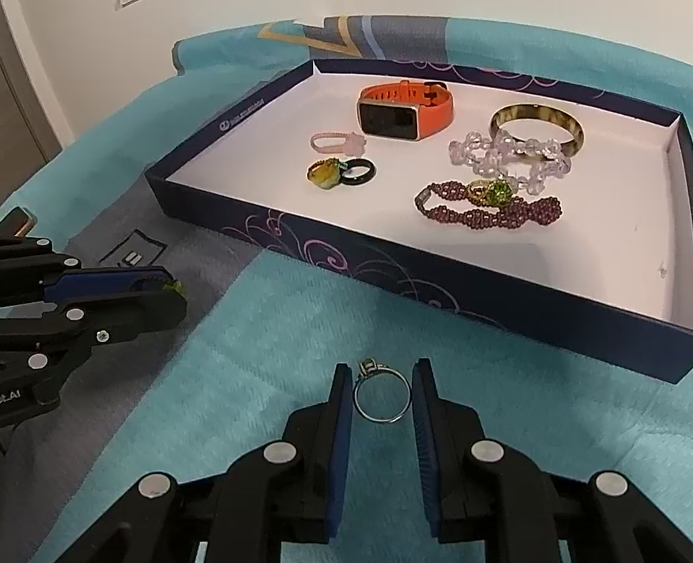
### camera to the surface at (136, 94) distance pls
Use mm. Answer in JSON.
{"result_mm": 722}

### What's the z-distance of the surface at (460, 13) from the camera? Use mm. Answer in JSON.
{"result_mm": 310}

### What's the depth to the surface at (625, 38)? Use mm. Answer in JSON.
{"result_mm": 234}

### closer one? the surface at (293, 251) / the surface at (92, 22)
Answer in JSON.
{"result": "surface at (293, 251)"}

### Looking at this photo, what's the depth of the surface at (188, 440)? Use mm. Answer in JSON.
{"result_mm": 143}

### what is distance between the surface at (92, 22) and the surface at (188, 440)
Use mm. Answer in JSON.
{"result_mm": 934}

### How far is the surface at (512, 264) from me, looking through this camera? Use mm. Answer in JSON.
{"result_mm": 167}

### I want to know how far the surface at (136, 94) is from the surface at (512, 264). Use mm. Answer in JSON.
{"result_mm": 855}

